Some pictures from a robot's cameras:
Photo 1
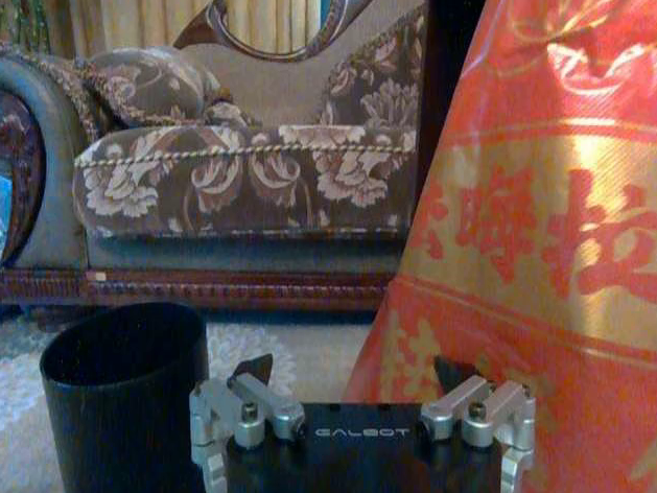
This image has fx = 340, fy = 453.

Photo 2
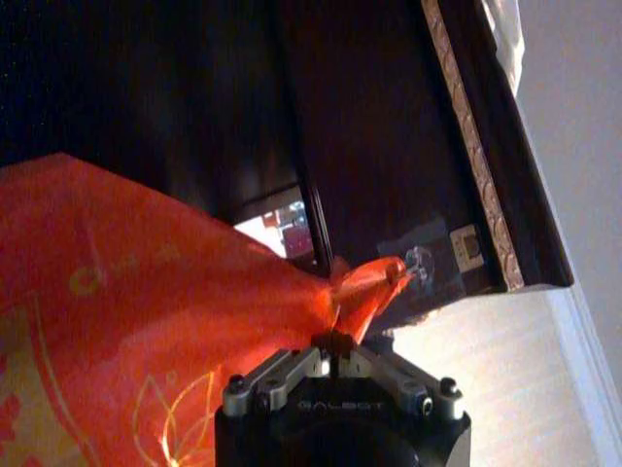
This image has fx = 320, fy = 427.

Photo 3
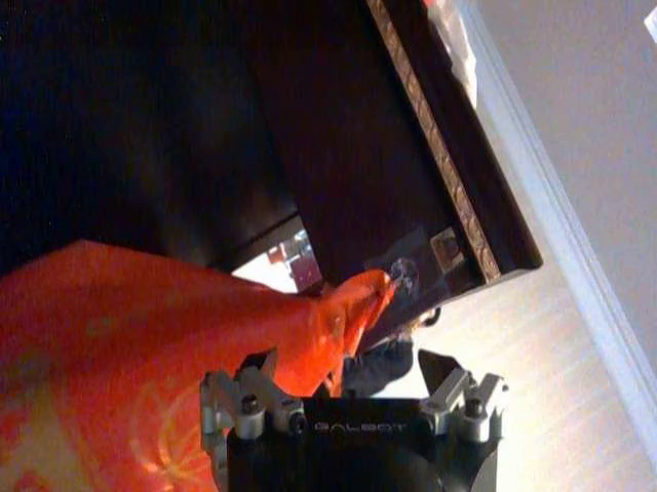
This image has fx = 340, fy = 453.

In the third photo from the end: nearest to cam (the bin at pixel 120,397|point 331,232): bin at pixel 120,397
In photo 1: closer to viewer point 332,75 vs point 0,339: point 0,339
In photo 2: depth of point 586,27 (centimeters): 216.2
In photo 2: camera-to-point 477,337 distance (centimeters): 242.5
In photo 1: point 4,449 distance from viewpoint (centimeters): 71.2
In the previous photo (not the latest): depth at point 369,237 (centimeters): 27.5
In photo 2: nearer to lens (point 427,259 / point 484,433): point 427,259
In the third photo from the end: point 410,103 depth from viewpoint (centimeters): 142.9
